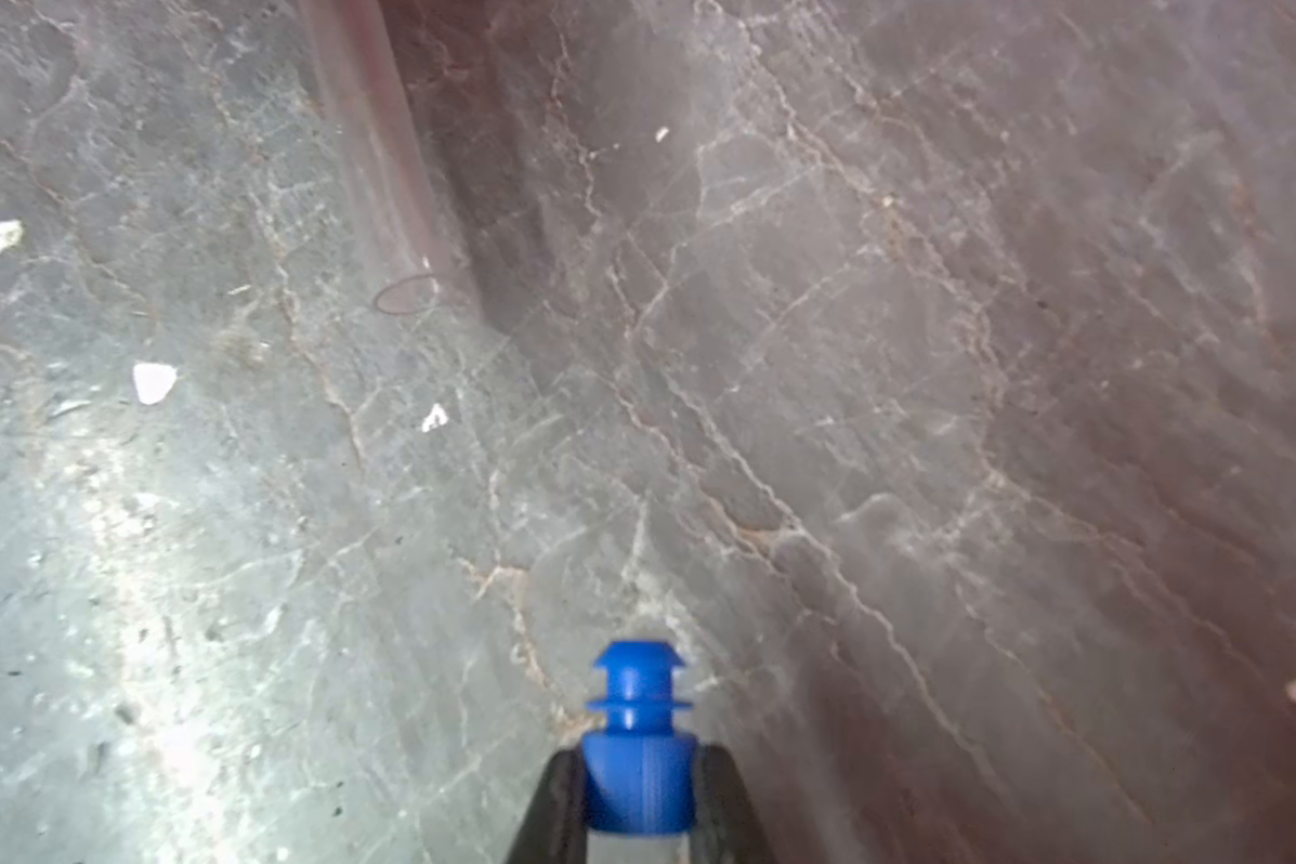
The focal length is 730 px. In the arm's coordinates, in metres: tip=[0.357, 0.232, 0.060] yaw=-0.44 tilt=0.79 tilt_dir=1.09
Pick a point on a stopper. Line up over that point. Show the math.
Stopper: at (636, 725)
Where the gripper would land: (634, 803)
Gap right in the image: about -0.001 m
Gap up in the image: about 0.009 m
Image right, in the arm's axes = (cos(yaw), sin(yaw)) = (cos(-0.44), sin(-0.44)) = (0.905, -0.426)
Image up, in the arm's axes = (-sin(yaw), cos(yaw)) = (0.426, 0.905)
Move = gap right * image right + gap up * image up = -0.001 * (0.905, -0.426) + 0.009 * (0.426, 0.905) = (0.003, 0.009) m
Goal = tip + move = (0.357, 0.232) + (0.003, 0.009) = (0.360, 0.241) m
Distance to move = sqrt(0.003^2 + 0.009^2) = 0.009 m
Already lined up (within 0.02 m)? 0.009 < 0.02, so yes
